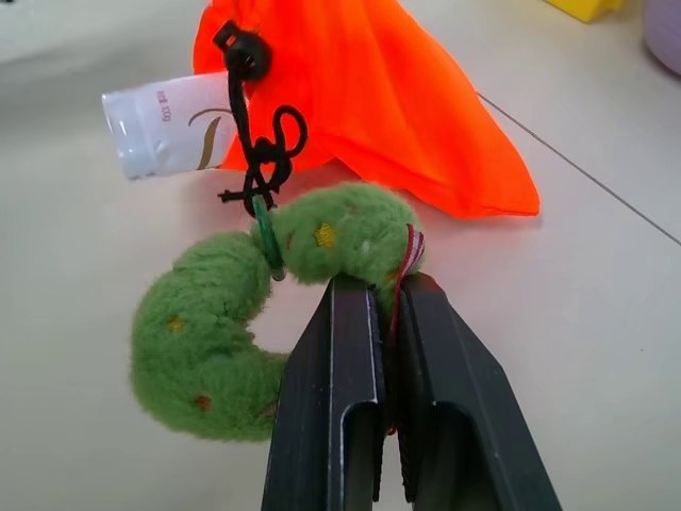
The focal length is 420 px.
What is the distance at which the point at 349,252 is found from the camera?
0.087m

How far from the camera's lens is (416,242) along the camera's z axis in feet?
0.280

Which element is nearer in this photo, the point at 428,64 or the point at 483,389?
the point at 483,389

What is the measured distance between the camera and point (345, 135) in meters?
0.192

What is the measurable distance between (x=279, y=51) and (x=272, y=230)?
0.109 meters

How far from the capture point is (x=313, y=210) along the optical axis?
93 mm

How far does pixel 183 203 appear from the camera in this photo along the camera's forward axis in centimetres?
22.2

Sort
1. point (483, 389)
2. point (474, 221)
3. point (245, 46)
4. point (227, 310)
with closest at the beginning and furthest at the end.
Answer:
point (483, 389) < point (227, 310) < point (245, 46) < point (474, 221)

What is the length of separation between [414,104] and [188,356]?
172 millimetres

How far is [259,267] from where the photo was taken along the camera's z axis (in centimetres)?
9.6

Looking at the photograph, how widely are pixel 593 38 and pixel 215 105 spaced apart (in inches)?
13.09

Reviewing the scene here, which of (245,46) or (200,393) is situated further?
(245,46)

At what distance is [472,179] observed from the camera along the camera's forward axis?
0.701 feet

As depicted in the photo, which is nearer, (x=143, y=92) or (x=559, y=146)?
(x=143, y=92)

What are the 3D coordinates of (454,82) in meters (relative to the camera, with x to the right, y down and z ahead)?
(0.060, -0.088, 0.213)

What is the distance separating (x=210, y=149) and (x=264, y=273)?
110 millimetres

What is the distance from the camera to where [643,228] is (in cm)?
23.6

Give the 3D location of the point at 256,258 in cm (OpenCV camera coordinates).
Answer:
(-1.8, 0.1, 9.6)

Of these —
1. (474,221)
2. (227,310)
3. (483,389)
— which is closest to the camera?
(483,389)

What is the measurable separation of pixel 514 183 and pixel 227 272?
17.9 centimetres

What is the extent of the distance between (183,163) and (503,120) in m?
0.209

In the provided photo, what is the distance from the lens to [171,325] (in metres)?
0.084

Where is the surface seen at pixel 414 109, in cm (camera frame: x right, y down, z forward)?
(3.9, -7.3, 20.9)
